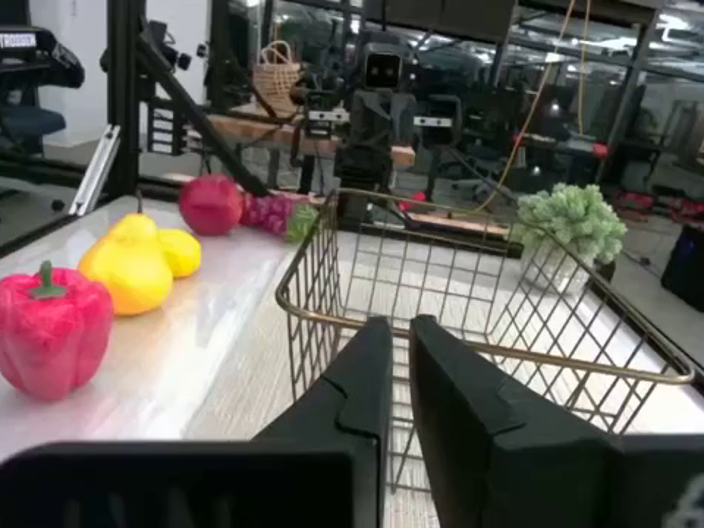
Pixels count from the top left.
approach-axis distance from the fingertips to the pepper at x=46, y=310: 16 cm.
required lateral move for the pepper at x=46, y=310: Left.
